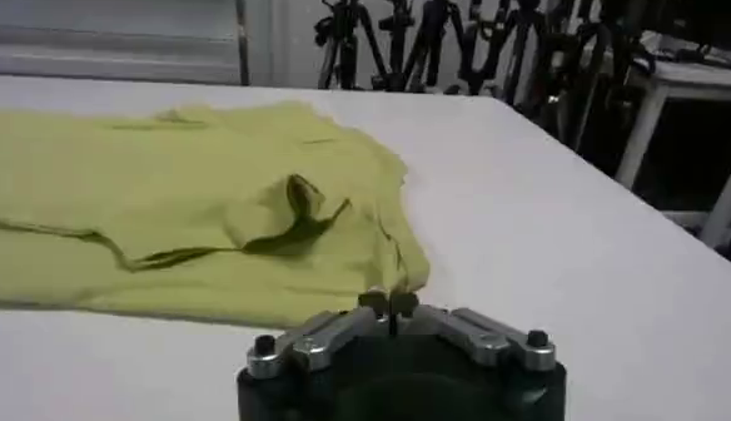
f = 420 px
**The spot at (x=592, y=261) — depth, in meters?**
Roughly 0.282 meters.

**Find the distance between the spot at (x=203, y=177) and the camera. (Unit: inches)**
Roughly 14.0 inches.

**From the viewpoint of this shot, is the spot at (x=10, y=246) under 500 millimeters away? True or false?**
True.

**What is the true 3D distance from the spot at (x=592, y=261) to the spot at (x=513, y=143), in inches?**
Roughly 9.5 inches.

